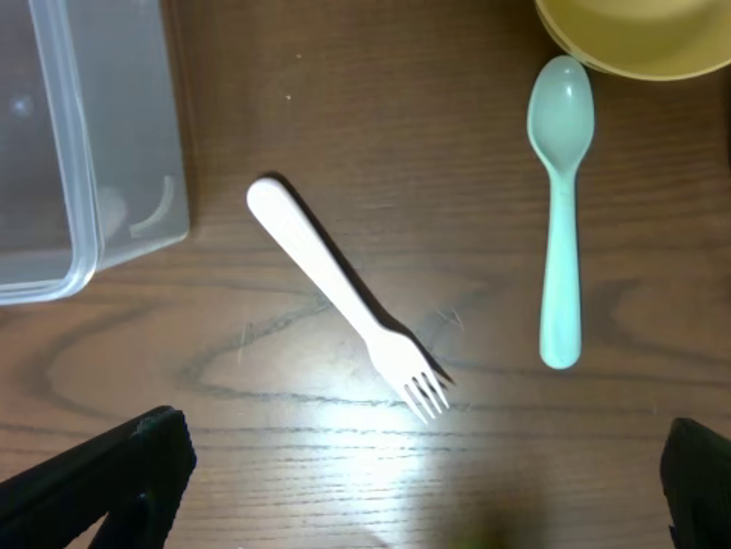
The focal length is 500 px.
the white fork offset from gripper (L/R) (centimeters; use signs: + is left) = 4.0
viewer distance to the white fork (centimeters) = 27.2
